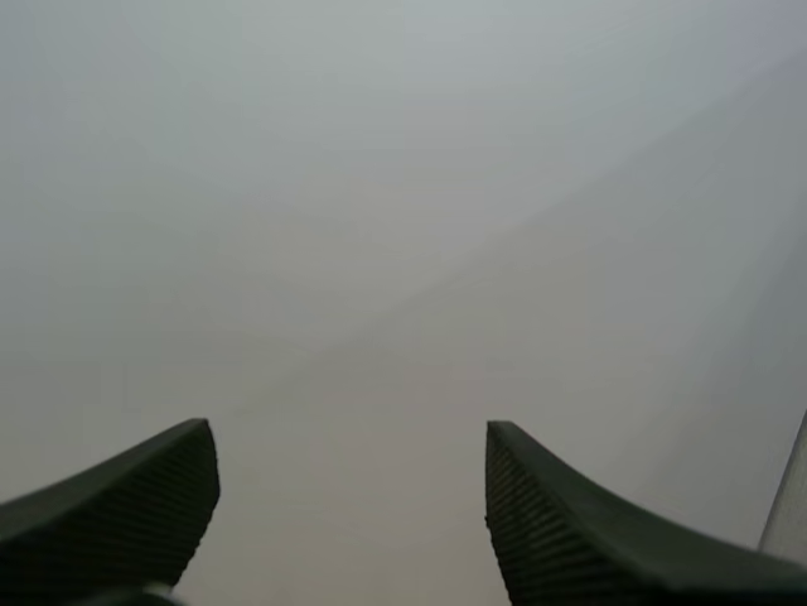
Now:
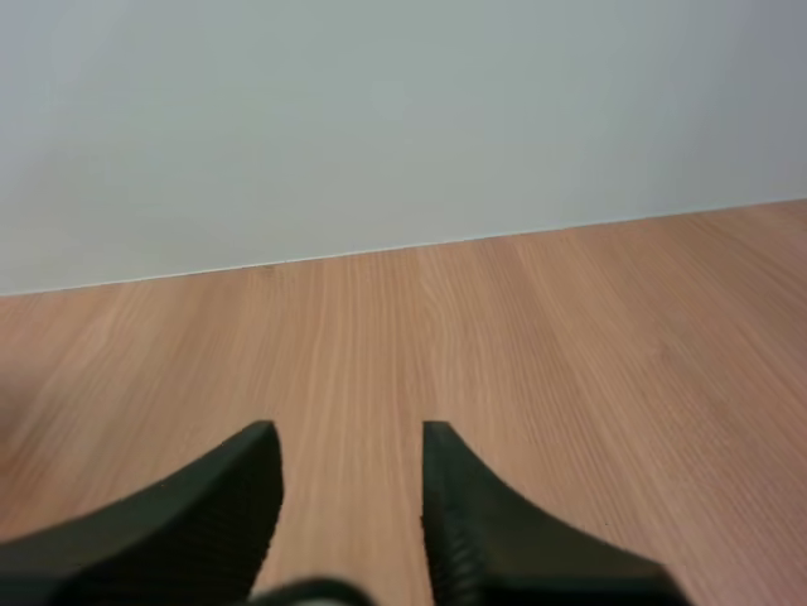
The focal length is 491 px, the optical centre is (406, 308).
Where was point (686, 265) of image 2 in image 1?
out of view
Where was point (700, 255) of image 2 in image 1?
out of view
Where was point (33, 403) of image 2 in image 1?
out of view
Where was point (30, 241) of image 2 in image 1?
out of view
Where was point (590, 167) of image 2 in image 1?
out of view
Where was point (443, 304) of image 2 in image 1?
out of view
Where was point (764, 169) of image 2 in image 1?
out of view
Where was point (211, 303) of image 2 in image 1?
out of view
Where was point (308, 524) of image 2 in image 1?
out of view
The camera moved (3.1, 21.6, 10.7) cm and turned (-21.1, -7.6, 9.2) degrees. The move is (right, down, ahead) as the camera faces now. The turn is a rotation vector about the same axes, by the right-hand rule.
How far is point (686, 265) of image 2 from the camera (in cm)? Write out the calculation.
Match in image 1: out of view, so can't triangulate
Depth ≈ 36.9 cm
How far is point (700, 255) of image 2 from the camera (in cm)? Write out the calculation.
Match in image 1: out of view, so can't triangulate
Depth ≈ 37.8 cm
